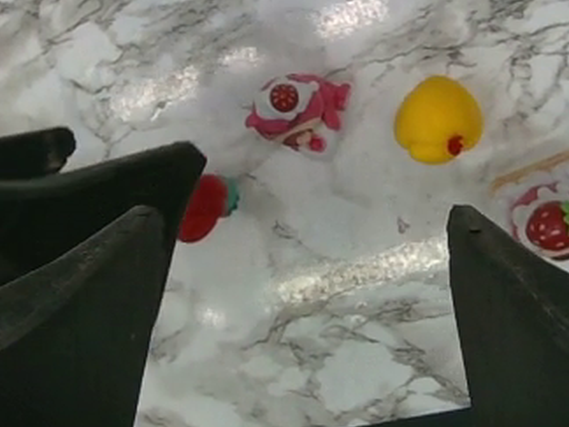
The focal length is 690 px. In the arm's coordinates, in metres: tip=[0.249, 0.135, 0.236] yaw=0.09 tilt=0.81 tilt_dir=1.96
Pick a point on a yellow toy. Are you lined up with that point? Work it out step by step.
Yellow toy: at (438, 125)
Going straight down, the gripper lands at: (428, 136)
Offset right in the picture ≈ 0.004 m
Offset up in the picture ≈ 0.005 m
Picture right, in the arm's axes = (cos(yaw), sin(yaw)) = (cos(0.09), sin(0.09)) = (0.996, 0.090)
Picture up, in the arm's axes = (-sin(yaw), cos(yaw)) = (-0.090, 0.996)
Move = offset right × picture right + offset up × picture up = 0.004 × (0.996, 0.090) + 0.005 × (-0.090, 0.996) = (0.004, 0.005) m
Target = tip + move = (0.249, 0.135) + (0.004, 0.005) = (0.253, 0.140) m
Length of the move = √(0.004² + 0.005²) = 0.006 m
Lined up (within 0.02 m)? 0.006 < 0.02, so yes
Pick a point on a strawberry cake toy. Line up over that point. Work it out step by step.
Strawberry cake toy: at (297, 108)
Going straight down, the gripper lands at: (428, 136)
Offset right in the picture ≈ -0.060 m
Offset up in the picture ≈ 0.012 m
Picture right, in the arm's axes = (cos(yaw), sin(yaw)) = (cos(0.09), sin(0.09)) = (0.996, 0.090)
Picture up, in the arm's axes = (-sin(yaw), cos(yaw)) = (-0.090, 0.996)
Move = offset right × picture right + offset up × picture up = -0.060 × (0.996, 0.090) + 0.012 × (-0.090, 0.996) = (-0.061, 0.007) m
Target = tip + move = (0.249, 0.135) + (-0.061, 0.007) = (0.188, 0.142) m
Length of the move = √((-0.061)² + 0.007²) = 0.061 m
Lined up already (within 0.02 m)? 0.061 ≥ 0.02, so no
